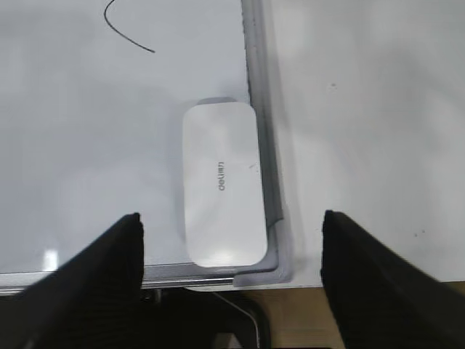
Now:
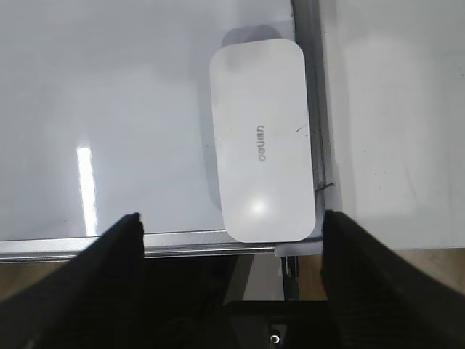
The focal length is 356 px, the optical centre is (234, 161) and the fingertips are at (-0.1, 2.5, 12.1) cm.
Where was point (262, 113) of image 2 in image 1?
[222, 153]
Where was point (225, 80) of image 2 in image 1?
[194, 128]
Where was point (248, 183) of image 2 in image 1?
[209, 211]
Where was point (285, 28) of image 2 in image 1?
[242, 99]
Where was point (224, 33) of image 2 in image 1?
[194, 102]
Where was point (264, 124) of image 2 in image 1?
[224, 161]
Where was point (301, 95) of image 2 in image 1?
[254, 140]
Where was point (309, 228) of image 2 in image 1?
[261, 251]
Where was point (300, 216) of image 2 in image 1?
[253, 239]
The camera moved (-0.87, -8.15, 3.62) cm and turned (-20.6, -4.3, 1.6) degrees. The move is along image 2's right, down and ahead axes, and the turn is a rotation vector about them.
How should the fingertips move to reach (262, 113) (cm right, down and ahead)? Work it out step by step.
Match in image 1: (222, 153)
Lens distortion: small
Without the rotation = (222, 153) rotated by (20.6, 4.3, -1.6) degrees = (247, 18)
Parallax in y = 18 − 113 = -95 px
Pixels from centre = 18 − 161 = -143 px
Depth = (focal length × move down − pixels from centre × move ahead) / parallax = (356 × (-8.15) − (-143) × 3.62) / (-95) = (-2901.4 − (-517.66)) / (-95) = -2383.74 / (-95) = 25.1 cm
Right of the camera = (x − centre x) × depth / focal length = (262 − 234) × 25.1 / 356 = 2.0 cm
Down from the camera = (y − centre y) × depth / focal length = (113 − 161) × 25.1 / 356 = -3.4 cm
From the fingertips = (right, down, depth) − fingertips = (2.0, -3.4, 25.1) − (-0.1, 2.5, 12.1) = (2.1, -5.9, 13.0) cm
Is that point where the fingertips would close? no
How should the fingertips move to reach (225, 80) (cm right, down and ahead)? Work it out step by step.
Match in image 1: (194, 128)
Lens distortion: small
Without the rotation = (194, 128) rotated by (20.6, 4.3, -1.6) degrees = (215, -10)
Parallax in y = -10 − 80 = -90 px
Pixels from centre = -10 − 161 = -171 px
Depth = (focal length × move down − pixels from centre × move ahead) / parallax = (356 × (-8.15) − (-171) × 3.62) / (-90) = (-2901.4 − (-619.02)) / (-90) = -2282.38 / (-90) = 25.4 cm
Right of the camera = (x − centre x) × depth / focal length = (225 − 234) × 25.4 / 356 = -0.6 cm
Down from the camera = (y − centre y) × depth / focal length = (80 − 161) × 25.4 / 356 = -5.8 cm
From the fingertips = (right, down, depth) − fingertips = (-0.6, -5.8, 25.4) − (-0.1, 2.5, 12.1) = (-0.5, -8.3, 13.3) cm
Is that point where the fingertips would close? no
